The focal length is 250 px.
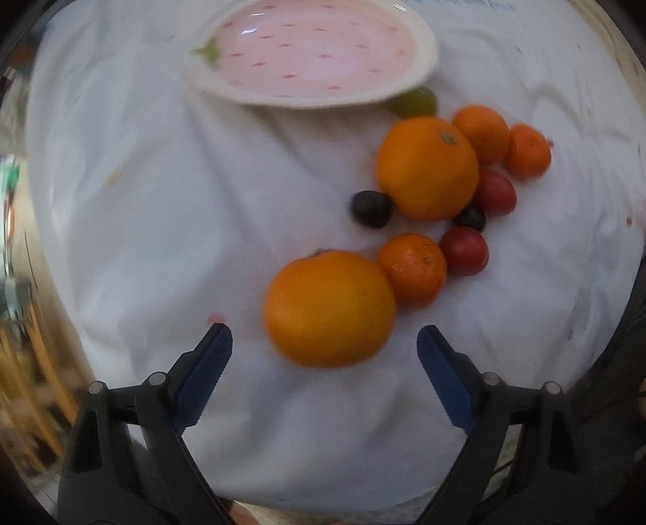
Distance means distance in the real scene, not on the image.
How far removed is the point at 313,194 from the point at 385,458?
17.1 cm

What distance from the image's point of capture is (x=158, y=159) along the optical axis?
0.408 feet

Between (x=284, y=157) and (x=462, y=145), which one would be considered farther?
(x=284, y=157)

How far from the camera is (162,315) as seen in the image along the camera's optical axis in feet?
0.40

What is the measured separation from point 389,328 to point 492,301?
82mm

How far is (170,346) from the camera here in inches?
4.77

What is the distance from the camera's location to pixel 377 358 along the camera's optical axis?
0.13 metres

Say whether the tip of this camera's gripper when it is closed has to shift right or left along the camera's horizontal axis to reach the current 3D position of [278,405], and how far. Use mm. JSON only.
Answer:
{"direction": "left", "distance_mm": 26}

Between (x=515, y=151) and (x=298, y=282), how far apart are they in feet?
0.54

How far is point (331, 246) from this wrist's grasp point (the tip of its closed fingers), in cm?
4.3

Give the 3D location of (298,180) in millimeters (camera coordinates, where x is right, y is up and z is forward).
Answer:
(-15, 45, 138)

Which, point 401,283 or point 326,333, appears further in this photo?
point 401,283

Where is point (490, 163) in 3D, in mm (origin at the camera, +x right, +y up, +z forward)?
(112, 64, 132)

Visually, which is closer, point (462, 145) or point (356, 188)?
point (462, 145)

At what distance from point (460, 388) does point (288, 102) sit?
151mm

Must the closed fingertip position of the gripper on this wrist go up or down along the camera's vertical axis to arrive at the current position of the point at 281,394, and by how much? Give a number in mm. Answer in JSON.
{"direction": "down", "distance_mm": 43}

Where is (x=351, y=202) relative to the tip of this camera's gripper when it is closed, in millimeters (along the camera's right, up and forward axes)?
(14, 65, 1)

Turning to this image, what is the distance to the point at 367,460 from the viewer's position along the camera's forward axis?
0.12 metres

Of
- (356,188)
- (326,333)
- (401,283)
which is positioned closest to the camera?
(326,333)

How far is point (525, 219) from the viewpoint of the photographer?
13.7cm

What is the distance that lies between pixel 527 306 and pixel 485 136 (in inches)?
4.57

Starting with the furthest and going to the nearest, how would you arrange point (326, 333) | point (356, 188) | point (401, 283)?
point (356, 188), point (401, 283), point (326, 333)

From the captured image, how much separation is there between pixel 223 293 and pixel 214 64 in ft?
0.56

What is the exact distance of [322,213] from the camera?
0.455 ft

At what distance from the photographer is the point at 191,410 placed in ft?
0.20

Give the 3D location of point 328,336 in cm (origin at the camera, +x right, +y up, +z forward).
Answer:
(0.2, -3.1, 9.7)

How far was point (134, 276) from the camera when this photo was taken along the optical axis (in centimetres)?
12.2
